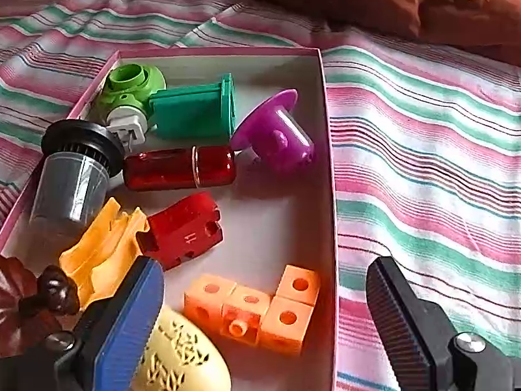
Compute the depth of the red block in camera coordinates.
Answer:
Roughly 20.5 centimeters.
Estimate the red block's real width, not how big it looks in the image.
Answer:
Roughly 3.1 centimeters.
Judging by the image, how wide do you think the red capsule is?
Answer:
Roughly 2.5 centimeters.
